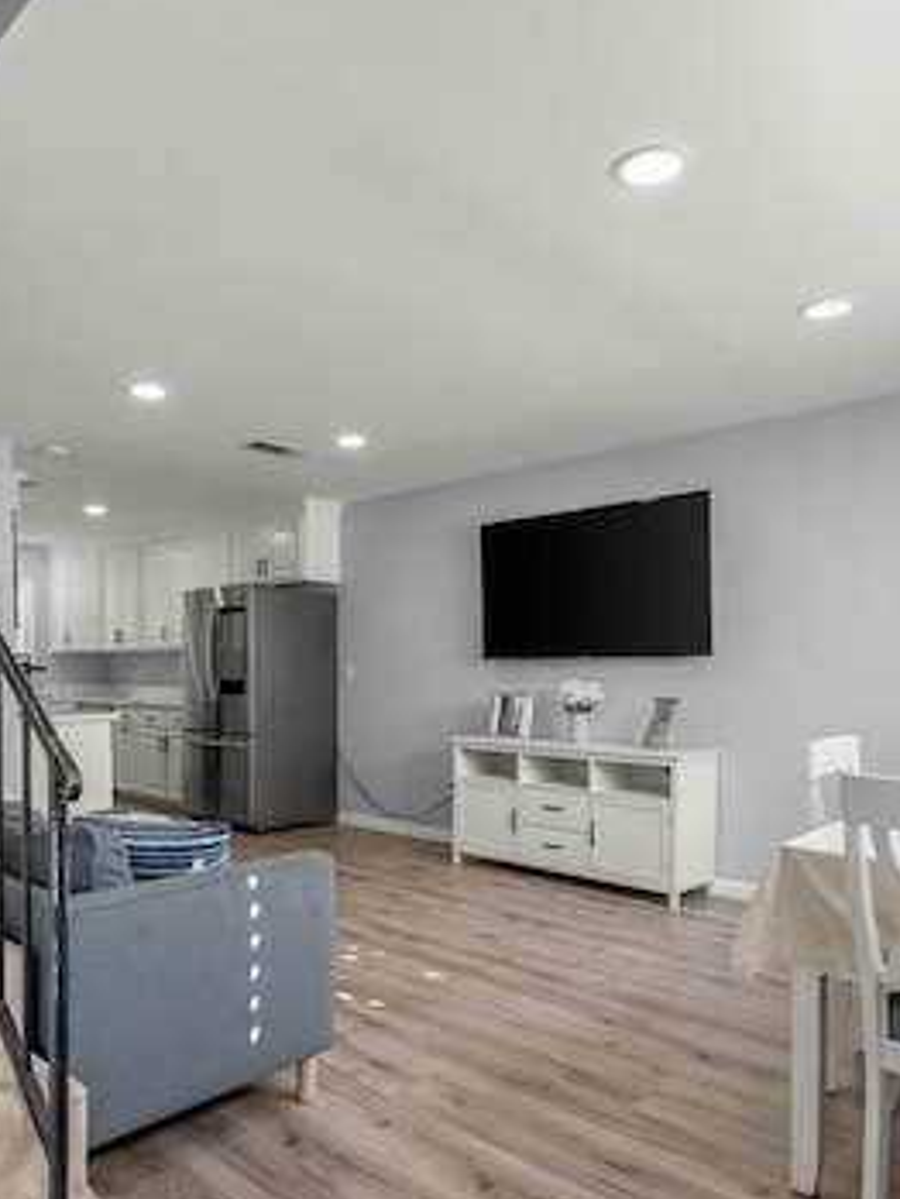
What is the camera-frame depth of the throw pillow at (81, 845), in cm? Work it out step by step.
Edge pixels: (0, 845), (131, 864)
Physical span parallel to the image plane ≈ 31.8 cm
Apparent span = √((131 - 0)² + (864 - 845)²) = 132 px
Focal length ≈ 910 px
Depth = focal length × physical span / apparent span = 910 × 31.8 / 132 = 219.2 cm
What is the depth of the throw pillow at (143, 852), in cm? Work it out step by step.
Edge pixels: (76, 829), (229, 829)
Physical span parallel to the image plane ≈ 39.7 cm
Apparent span = 229 - 76 = 153 px
Depth = focal length × physical span / apparent span = 910 × 39.7 / 153 = 236.1 cm
